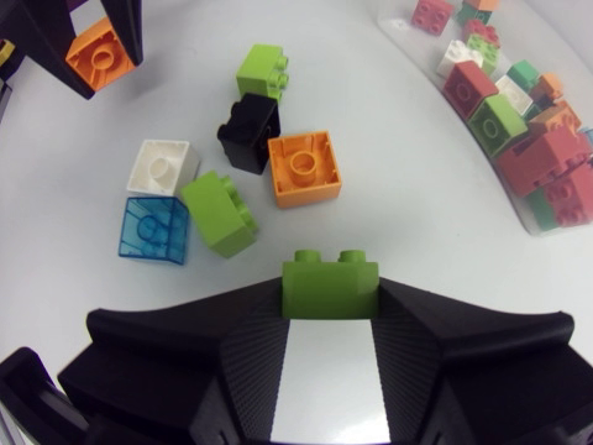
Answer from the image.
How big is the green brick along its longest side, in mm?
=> 30 mm
